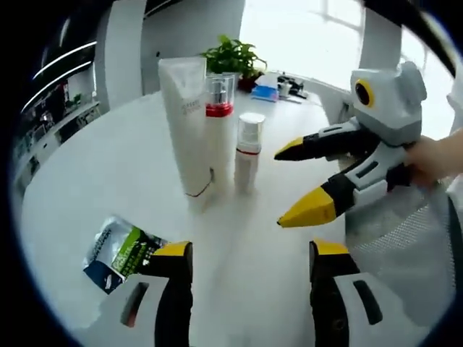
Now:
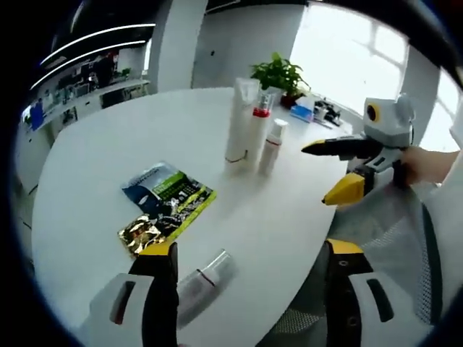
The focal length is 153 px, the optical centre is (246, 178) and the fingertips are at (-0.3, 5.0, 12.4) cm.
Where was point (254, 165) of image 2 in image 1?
[227, 185]
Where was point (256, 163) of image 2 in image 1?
[229, 181]
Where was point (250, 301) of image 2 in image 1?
out of view
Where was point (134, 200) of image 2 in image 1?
[101, 285]
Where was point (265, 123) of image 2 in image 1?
[228, 125]
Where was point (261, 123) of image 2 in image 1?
[223, 126]
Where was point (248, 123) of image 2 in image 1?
[202, 131]
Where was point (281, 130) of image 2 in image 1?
[257, 130]
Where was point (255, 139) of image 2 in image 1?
[218, 151]
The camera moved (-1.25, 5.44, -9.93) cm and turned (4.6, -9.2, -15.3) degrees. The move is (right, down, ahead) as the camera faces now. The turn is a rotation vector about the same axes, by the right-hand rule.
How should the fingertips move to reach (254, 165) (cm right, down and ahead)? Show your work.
Same point in image 1: (227, 185)
Lens distortion: small
Corrected for the turn = (227, 185) rotated by (-4.6, 9.2, 15.3) degrees = (249, 195)
Parallax in y = 195 - 165 = 30 px
Pixels from centre = 195 - 178 = 17 px
Depth = (focal length · move down - pixels from centre · move ahead) / parallax = (153 · 5.44 - 17 · (-9.93)) / 30 = (832.32 - (-168.81)) / 30 = 1001.13 / 30 = 33.4 cm
Right of the camera = (x - centre x) · depth / focal length = (254 - 246) · 33.4 / 153 = 1.7 cm
Down from the camera = (y - centre y) · depth / focal length = (165 - 178) · 33.4 / 153 = -2.8 cm
From the fingertips = (right, down, depth) - fingertips = (1.7, -2.8, 33.4) - (-0.3, 5.0, 12.4) = (2.0, -7.8, 21.0) cm
Between the fingers? no
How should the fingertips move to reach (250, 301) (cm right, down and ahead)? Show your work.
Same point in image 1: out of view, so can't triangulate
Depth by eye ≈ 14.1 cm
Right of the camera ≈ 0.5 cm
Down from the camera ≈ 14.9 cm
From the fingertips = (right, down, depth) - fingertips = (0.5, 14.9, 14.1) - (-0.3, 5.0, 12.4) = (0.8, 9.9, 1.7) cm
Between the fingers? no
